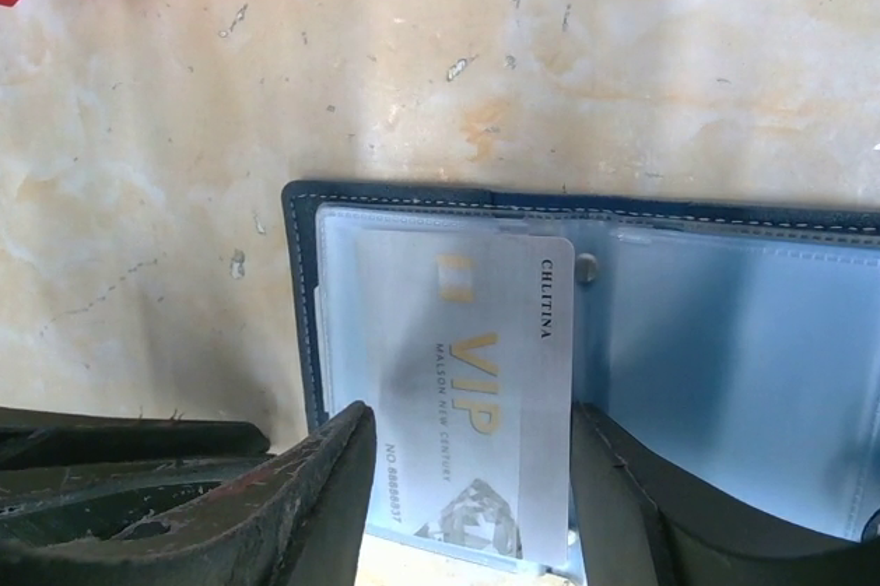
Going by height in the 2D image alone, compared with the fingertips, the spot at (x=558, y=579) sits lower.
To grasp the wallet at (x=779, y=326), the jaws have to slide right.
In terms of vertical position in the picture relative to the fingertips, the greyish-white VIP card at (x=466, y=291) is further up.
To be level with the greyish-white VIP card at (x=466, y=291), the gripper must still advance 1.8 cm.
